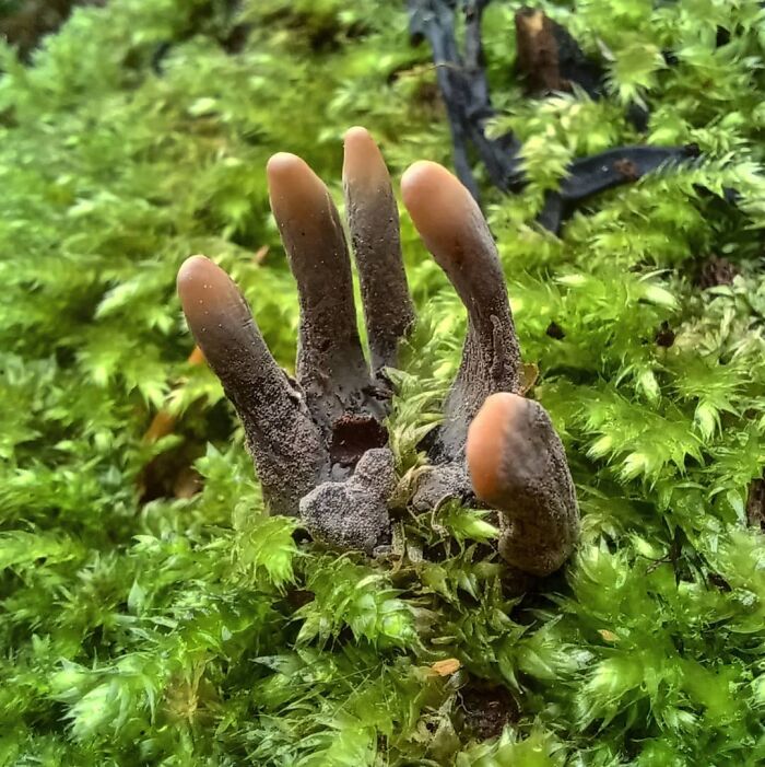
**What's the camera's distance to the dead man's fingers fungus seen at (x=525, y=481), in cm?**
Depth: 12.0 cm.

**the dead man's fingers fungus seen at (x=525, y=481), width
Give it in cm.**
Something like 0.8 cm.

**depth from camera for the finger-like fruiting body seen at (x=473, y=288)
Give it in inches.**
About 5.2 in.

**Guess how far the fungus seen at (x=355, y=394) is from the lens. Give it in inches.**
Roughly 6.0 in.

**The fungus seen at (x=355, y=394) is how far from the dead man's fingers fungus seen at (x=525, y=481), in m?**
0.036 m

